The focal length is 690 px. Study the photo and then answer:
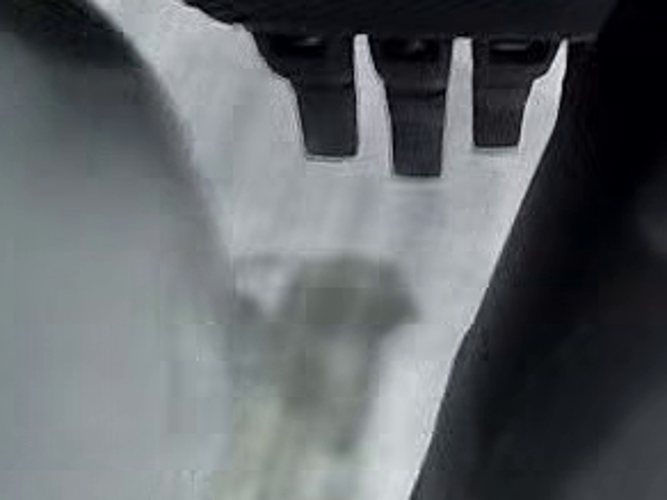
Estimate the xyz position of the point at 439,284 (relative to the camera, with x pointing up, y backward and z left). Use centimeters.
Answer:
(-3.2, -64.8, -9.9)

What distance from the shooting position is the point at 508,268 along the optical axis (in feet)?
0.235

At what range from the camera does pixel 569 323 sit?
0.061 meters

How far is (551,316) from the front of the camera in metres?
0.063

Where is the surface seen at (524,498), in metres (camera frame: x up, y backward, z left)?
(-0.025, -0.071, -0.019)

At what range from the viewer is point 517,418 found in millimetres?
69

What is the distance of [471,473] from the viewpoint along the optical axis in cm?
7.7

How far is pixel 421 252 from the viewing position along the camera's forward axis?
647mm

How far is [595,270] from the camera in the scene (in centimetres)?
5.8

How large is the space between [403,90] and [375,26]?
60 mm

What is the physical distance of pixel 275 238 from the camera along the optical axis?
63.3 centimetres

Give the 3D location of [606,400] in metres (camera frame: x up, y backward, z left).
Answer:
(-0.014, -0.061, -0.025)

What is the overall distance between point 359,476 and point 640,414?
0.601m

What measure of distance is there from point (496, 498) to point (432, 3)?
0.054 meters

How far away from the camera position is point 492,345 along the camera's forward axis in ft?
0.239
